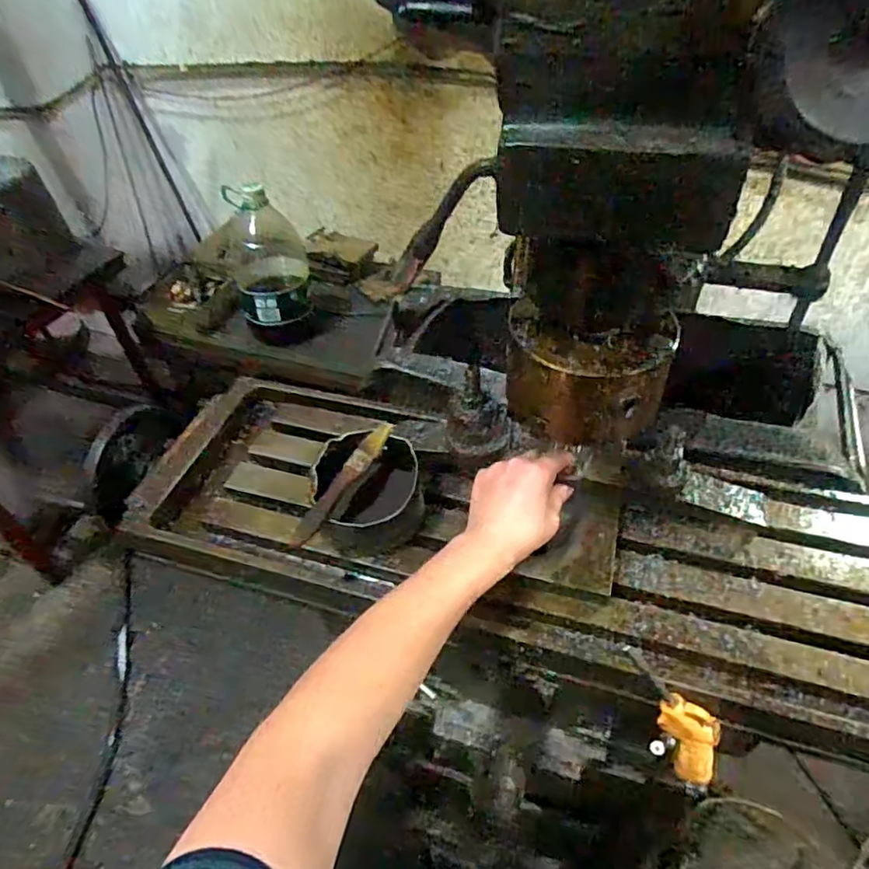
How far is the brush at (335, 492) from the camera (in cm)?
53.8
